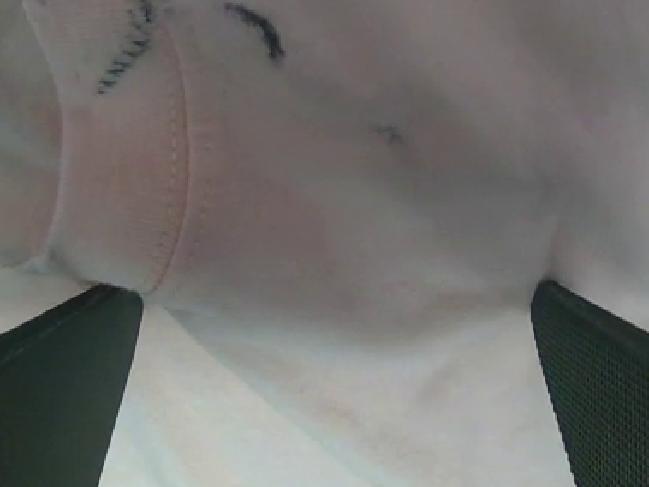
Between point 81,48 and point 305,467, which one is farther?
point 305,467

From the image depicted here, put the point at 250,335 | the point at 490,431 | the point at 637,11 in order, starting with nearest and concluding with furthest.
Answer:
the point at 637,11 → the point at 250,335 → the point at 490,431

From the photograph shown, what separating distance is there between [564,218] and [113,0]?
0.093 metres

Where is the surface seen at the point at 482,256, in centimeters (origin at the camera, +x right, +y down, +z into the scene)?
(3.3, 0.3, 13.9)

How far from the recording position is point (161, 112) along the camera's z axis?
0.119 m

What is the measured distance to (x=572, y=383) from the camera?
4.87 inches

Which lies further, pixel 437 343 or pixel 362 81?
pixel 437 343

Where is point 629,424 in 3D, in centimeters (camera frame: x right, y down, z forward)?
(4.5, 2.7, 10.0)

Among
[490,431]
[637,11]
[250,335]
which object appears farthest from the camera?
[490,431]

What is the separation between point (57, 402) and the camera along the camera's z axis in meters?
0.109

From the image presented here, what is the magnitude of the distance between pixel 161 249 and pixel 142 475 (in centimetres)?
8.8

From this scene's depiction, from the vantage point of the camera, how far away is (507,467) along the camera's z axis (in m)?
0.184

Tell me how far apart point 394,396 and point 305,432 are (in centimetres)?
2.8

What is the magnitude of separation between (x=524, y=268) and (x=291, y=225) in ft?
0.165

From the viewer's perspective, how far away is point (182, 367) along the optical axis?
16.7cm

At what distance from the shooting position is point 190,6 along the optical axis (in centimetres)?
10.7

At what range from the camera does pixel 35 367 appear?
10.2 centimetres

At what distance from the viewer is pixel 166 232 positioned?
0.132 meters

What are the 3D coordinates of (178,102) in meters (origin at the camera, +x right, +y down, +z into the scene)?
(-0.026, -0.025, 0.118)

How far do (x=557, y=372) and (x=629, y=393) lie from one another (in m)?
0.034

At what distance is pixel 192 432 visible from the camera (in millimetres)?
181

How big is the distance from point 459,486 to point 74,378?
0.382 feet

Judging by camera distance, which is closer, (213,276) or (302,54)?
(302,54)
